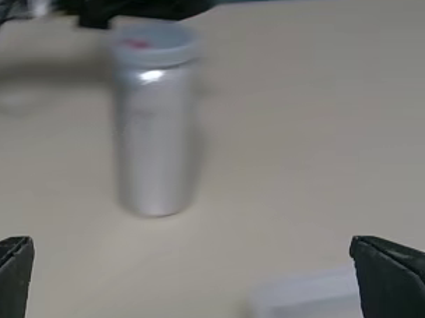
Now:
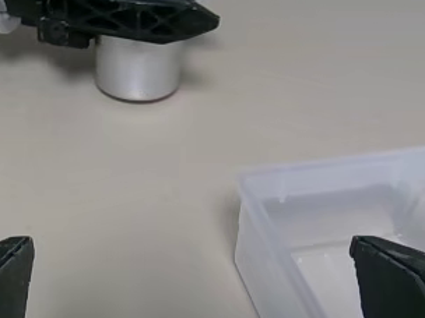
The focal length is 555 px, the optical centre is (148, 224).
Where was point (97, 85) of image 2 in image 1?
[121, 196]
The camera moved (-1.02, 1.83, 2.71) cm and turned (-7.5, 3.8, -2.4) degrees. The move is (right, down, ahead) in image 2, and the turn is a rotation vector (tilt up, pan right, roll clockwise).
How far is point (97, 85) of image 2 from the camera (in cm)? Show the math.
Same point in image 1: (121, 196)
Lens distortion: small
Without the rotation = (121, 196) rotated by (7.5, -3.8, 2.4) degrees = (86, 120)
Parallax in y = 120 - 85 = 35 px
Pixels from centre = 120 - 224 = -104 px
Depth = (focal length * move down - pixels from centre * move ahead) / parallax = (555 * 1.83 - (-104) * 2.71) / 35 = (1015.65 - (-281.84)) / 35 = 1297.49 / 35 = 37.1 cm
